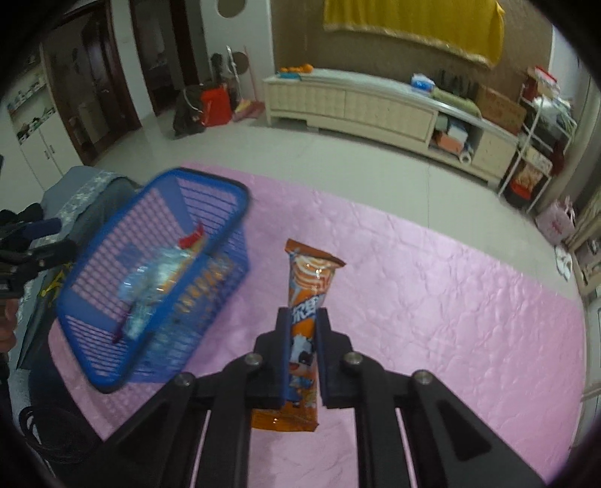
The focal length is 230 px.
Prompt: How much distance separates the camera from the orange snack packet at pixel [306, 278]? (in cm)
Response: Roughly 12 centimeters.

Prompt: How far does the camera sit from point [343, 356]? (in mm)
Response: That's 77 millimeters.

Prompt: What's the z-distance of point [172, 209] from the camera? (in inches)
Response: It's 12 inches away.

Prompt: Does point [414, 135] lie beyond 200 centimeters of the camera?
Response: no

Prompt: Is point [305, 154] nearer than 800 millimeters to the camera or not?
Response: no

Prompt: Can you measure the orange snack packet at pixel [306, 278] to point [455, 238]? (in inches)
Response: Straight line: 42 inches.

